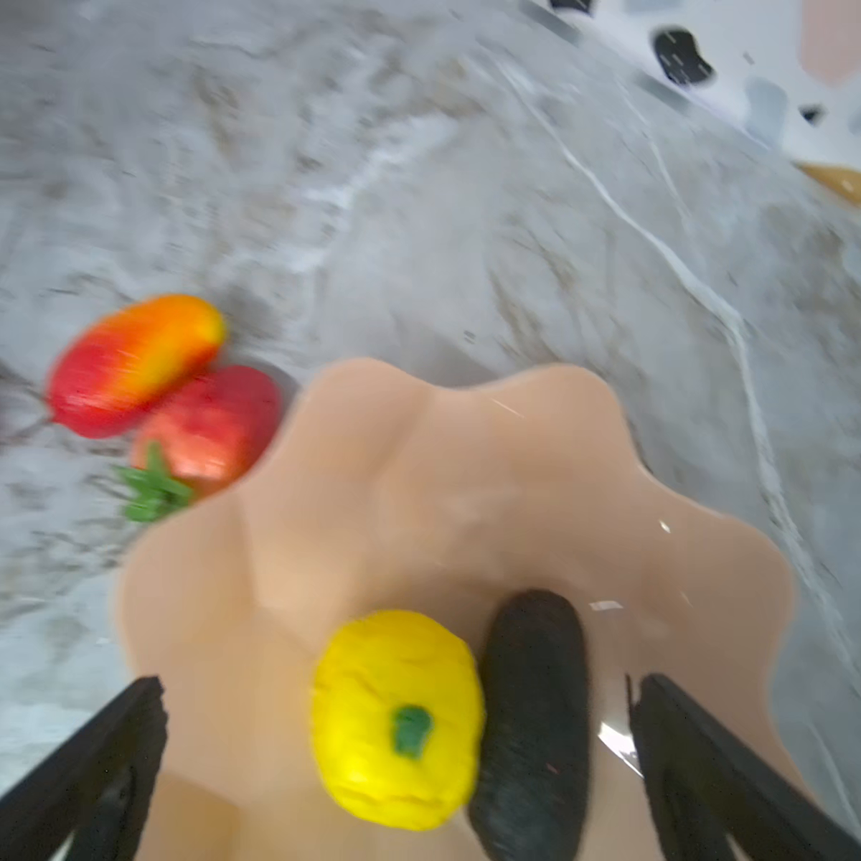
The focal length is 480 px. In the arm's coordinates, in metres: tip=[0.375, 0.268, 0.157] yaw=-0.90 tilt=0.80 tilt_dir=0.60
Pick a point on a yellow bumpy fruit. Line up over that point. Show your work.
Yellow bumpy fruit: at (394, 689)
Going straight down, the gripper lands at: (388, 663)
Gap right in the image ≈ 0.002 m
Gap up in the image ≈ -0.007 m
Image right, in the arm's axes = (cos(yaw), sin(yaw)) = (cos(-0.90), sin(-0.90)) = (0.622, -0.783)
Image up, in the arm's axes = (-sin(yaw), cos(yaw)) = (0.783, 0.622)
Move = gap right × image right + gap up × image up = 0.002 × (0.622, -0.783) + (-0.007) × (0.783, 0.622) = (-0.004, -0.006) m
New position = tip + move = (0.375, 0.268) + (-0.004, -0.006) = (0.371, 0.262) m
Length of the move = √((-0.004)² + (-0.006)²) = 0.007 m
Lined up to begin with (within 0.02 m)? 0.007 < 0.02, so yes
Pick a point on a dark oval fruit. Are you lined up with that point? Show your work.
Dark oval fruit: at (529, 805)
Going straight down, the gripper lands at: (388, 663)
Gap right in the image ≈ 0.050 m
Gap up in the image ≈ -0.043 m
Image right, in the arm's axes = (cos(yaw), sin(yaw)) = (cos(-0.90), sin(-0.90)) = (0.622, -0.783)
Image up, in the arm's axes = (-sin(yaw), cos(yaw)) = (0.783, 0.622)
Move = gap right × image right + gap up × image up = 0.050 × (0.622, -0.783) + (-0.043) × (0.783, 0.622) = (-0.003, -0.066) m
New position = tip + move = (0.375, 0.268) + (-0.003, -0.066) = (0.372, 0.202) m
Length of the move = √((-0.003)² + (-0.066)²) = 0.066 m
Lined up (within 0.02 m)? 0.066 ≥ 0.02, so no
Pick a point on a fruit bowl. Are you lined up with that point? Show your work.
Fruit bowl: at (419, 497)
Going straight down, the gripper lands at: (388, 663)
Gap right in the image ≈ 0.015 m
Gap up in the image ≈ 0.062 m
Image right, in the arm's axes = (cos(yaw), sin(yaw)) = (cos(-0.90), sin(-0.90)) = (0.622, -0.783)
Image up, in the arm's axes = (-sin(yaw), cos(yaw)) = (0.783, 0.622)
Move = gap right × image right + gap up × image up = 0.015 × (0.622, -0.783) + 0.062 × (0.783, 0.622) = (0.058, 0.027) m
New position = tip + move = (0.375, 0.268) + (0.058, 0.027) = (0.433, 0.295) m
Length of the move = √(0.058² + 0.027²) = 0.064 m
Lined up (within 0.02 m)? 0.064 ≥ 0.02, so no
